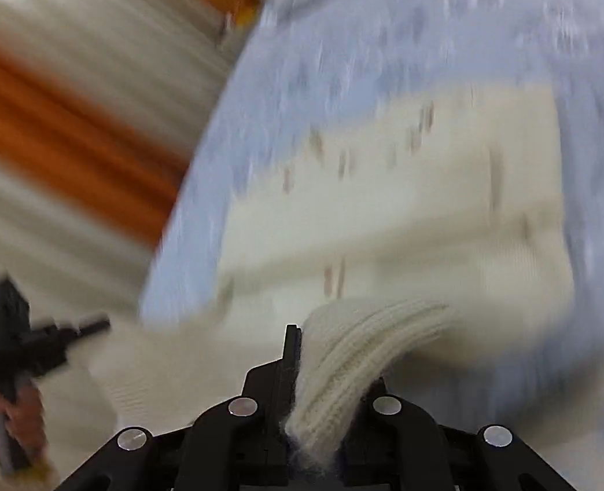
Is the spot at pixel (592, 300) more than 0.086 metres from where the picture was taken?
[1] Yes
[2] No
[1] Yes
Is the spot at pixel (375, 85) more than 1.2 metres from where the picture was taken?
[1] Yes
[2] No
[2] No
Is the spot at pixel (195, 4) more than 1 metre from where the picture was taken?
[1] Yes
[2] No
[1] Yes
